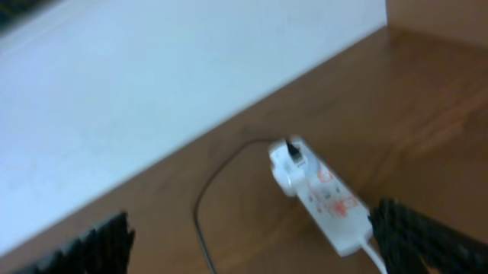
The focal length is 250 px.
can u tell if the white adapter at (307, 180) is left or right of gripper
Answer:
Looks like right.
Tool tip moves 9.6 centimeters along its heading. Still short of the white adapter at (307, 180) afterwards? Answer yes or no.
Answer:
Yes
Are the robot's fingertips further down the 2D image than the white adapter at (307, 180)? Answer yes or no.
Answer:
Yes.
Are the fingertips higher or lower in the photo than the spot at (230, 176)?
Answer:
In the photo, the fingertips appear lower than the spot at (230, 176).
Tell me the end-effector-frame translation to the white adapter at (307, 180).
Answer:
It's 9.7 centimeters to the right, 14.3 centimeters down and 23.8 centimeters forward in the gripper's frame.
